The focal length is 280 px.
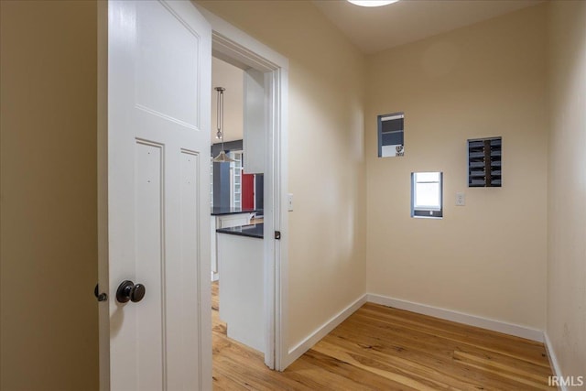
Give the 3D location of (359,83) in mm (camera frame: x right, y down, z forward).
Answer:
(705, -1186, 3014)

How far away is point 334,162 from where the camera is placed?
2.59m

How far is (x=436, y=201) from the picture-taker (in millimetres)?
2822

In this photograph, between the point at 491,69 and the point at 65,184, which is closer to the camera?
the point at 65,184

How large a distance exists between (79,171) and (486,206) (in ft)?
9.69

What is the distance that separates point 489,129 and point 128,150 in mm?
2809

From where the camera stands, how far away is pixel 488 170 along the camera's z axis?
2.49 metres

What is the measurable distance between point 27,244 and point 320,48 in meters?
2.29

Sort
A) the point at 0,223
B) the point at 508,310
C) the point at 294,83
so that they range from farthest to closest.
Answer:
the point at 508,310 > the point at 294,83 > the point at 0,223

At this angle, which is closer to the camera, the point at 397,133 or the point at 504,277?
the point at 504,277

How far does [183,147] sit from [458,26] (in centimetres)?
279

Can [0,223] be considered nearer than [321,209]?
Yes

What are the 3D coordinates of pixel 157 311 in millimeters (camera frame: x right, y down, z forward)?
(-508, 435, 1061)

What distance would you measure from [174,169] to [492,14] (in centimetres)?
293

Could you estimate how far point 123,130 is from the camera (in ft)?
2.92

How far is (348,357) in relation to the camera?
2098 millimetres

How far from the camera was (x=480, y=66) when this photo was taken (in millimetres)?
2557

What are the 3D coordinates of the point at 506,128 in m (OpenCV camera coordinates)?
(1.84, -0.58, 2.44)

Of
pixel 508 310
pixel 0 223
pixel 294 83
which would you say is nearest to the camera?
pixel 0 223

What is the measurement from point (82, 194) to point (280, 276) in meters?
1.24

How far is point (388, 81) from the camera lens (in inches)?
120

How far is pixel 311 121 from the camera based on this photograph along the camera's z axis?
227 cm

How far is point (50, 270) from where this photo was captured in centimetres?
110
